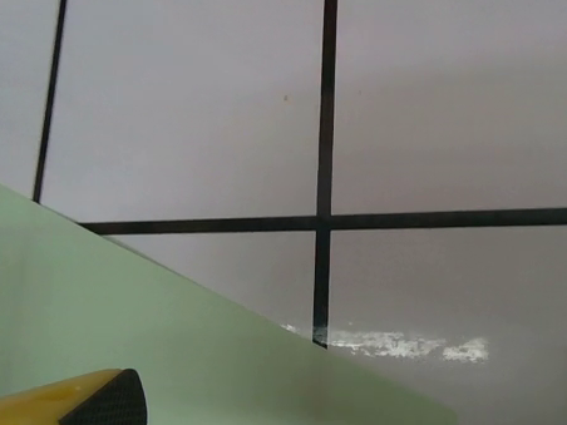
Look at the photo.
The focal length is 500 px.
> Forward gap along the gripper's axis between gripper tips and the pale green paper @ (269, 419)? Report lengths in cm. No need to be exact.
2 centimetres
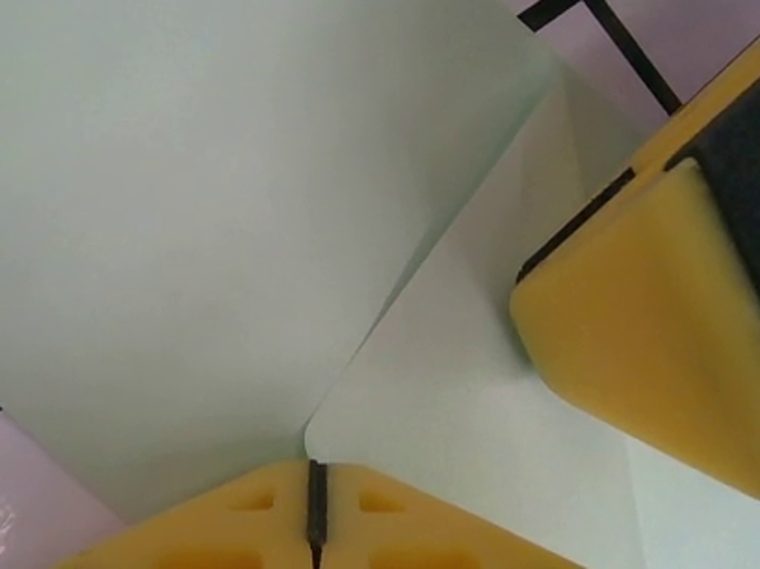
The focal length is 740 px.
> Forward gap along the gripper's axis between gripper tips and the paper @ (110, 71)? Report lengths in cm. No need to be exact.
3 centimetres
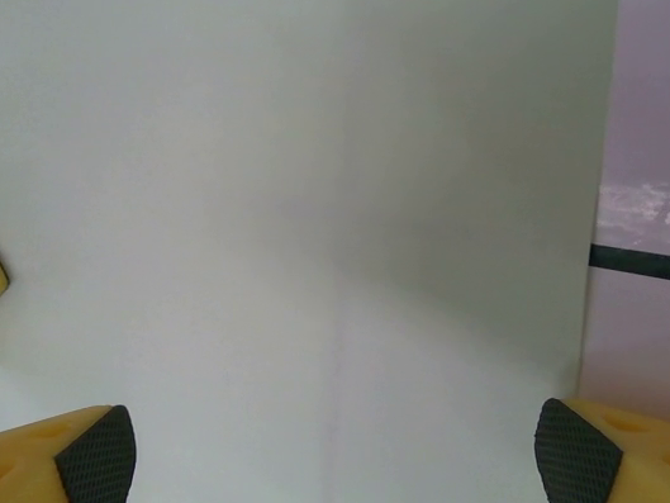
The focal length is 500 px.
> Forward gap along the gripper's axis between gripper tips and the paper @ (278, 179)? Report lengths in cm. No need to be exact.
6 centimetres
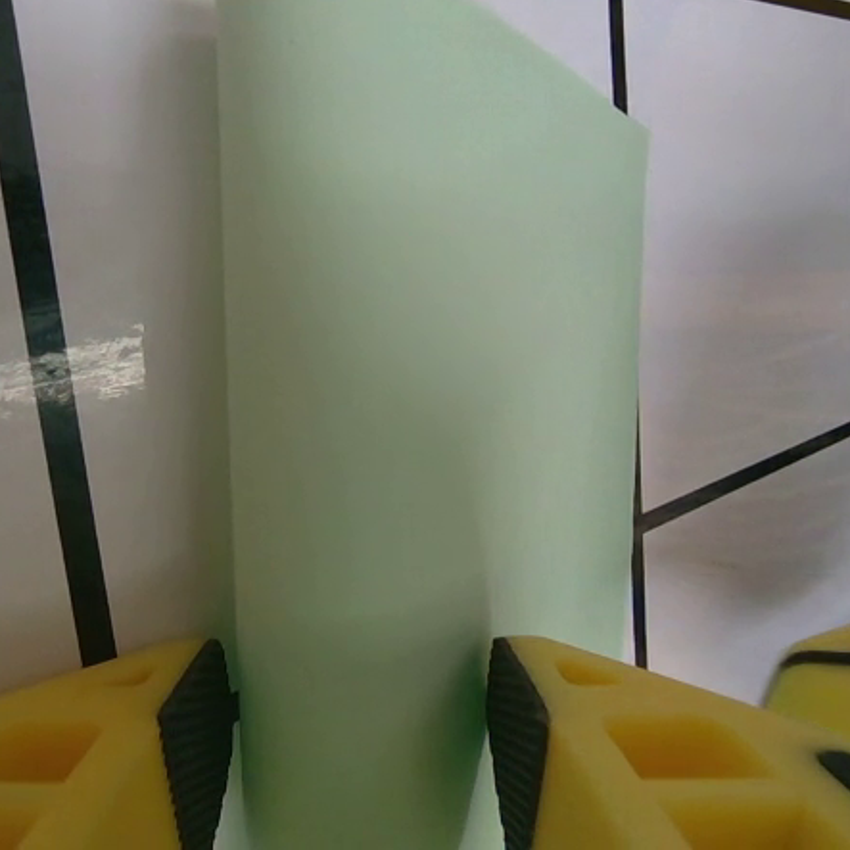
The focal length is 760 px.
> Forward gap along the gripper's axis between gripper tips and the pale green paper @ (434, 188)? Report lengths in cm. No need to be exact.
2 centimetres
